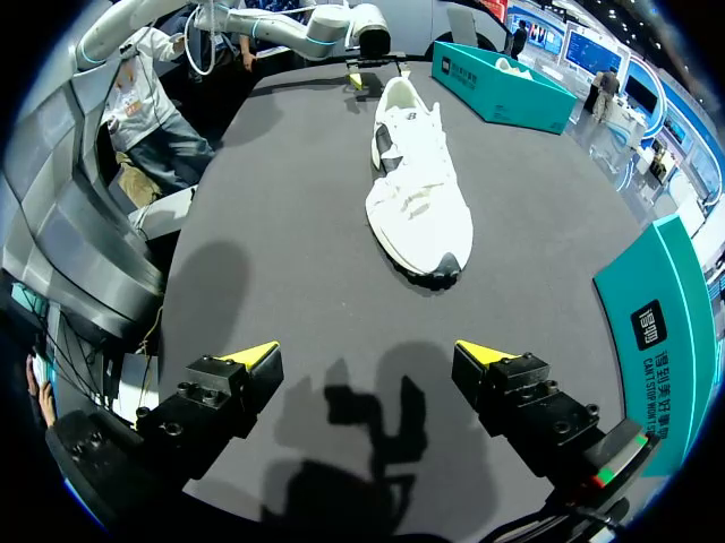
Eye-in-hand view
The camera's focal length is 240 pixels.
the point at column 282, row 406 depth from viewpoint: 7.3 inches
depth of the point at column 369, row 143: 15.1 inches
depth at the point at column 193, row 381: 2.4 inches
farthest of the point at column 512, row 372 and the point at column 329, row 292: the point at column 329, row 292
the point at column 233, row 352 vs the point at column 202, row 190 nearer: the point at column 233, row 352
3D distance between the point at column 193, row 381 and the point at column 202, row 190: 16.2 inches
